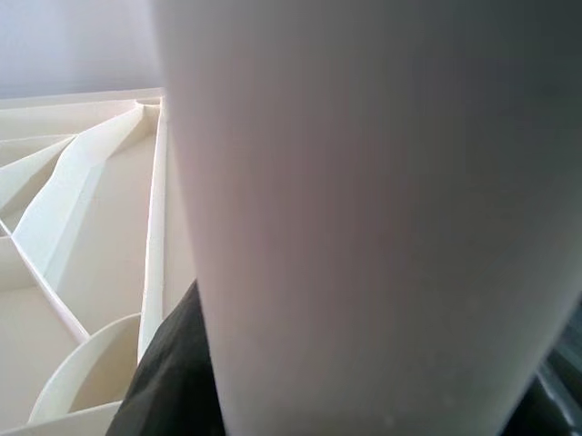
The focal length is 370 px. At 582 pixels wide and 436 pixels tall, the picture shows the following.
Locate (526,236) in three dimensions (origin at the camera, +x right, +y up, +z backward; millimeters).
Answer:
(32, -3, -51)

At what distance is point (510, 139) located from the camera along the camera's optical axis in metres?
0.046

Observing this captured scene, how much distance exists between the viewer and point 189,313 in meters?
0.069

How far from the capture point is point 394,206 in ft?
0.162

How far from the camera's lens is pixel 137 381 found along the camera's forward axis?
63 mm

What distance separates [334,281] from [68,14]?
534 millimetres

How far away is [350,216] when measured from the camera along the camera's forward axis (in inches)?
2.00

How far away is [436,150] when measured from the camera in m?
0.046

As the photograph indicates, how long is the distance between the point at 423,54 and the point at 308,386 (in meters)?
0.054

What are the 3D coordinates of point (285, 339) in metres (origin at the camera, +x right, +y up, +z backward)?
(-0.001, -0.021, -0.061)

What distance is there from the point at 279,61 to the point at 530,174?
0.117 feet

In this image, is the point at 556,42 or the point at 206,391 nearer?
the point at 556,42

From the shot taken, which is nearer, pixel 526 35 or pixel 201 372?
pixel 526 35

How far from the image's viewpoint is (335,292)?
0.182 ft

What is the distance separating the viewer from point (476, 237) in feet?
0.164

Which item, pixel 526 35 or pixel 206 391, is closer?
pixel 526 35

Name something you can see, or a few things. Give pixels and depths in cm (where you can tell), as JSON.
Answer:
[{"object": "ribs", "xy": [73, 200]}, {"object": "leg", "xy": [365, 209], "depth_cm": 5.0}]
